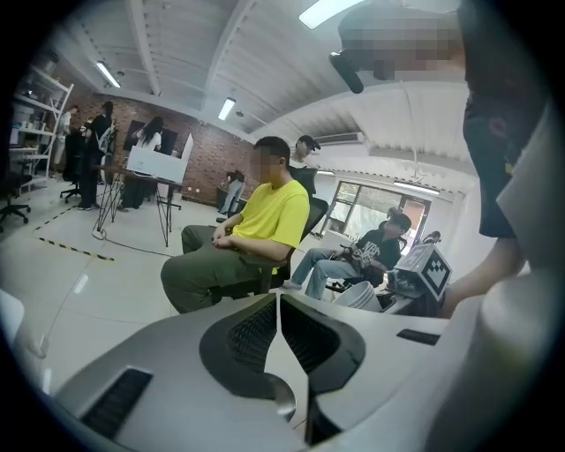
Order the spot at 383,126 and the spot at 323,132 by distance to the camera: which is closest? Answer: The spot at 383,126.
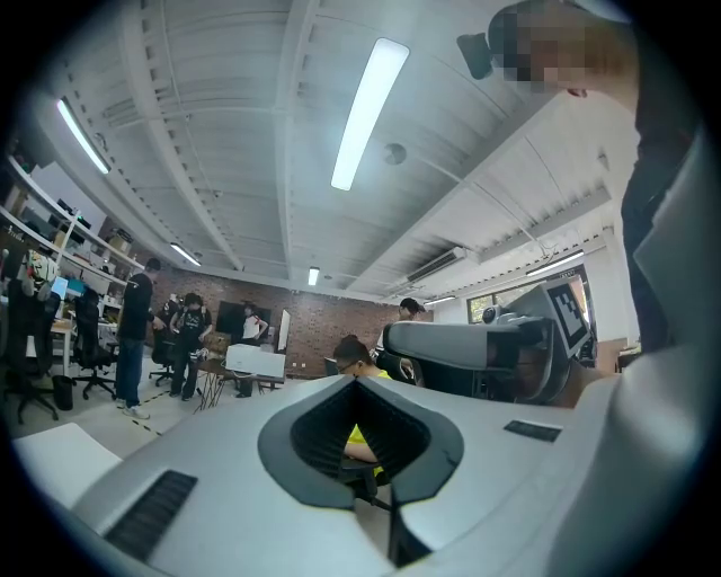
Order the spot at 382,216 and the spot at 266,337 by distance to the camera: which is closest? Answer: The spot at 382,216.
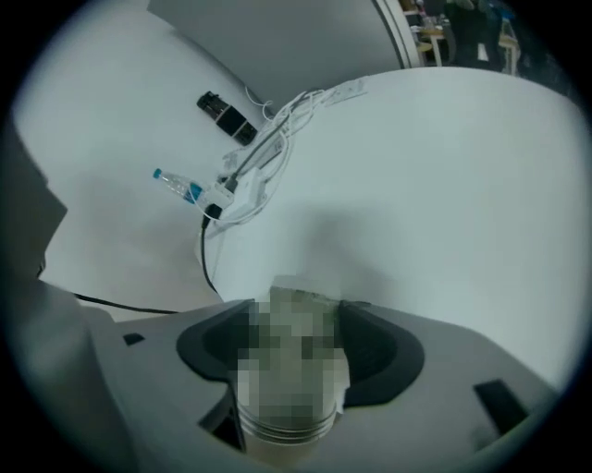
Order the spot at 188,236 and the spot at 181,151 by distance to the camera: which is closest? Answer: The spot at 181,151.
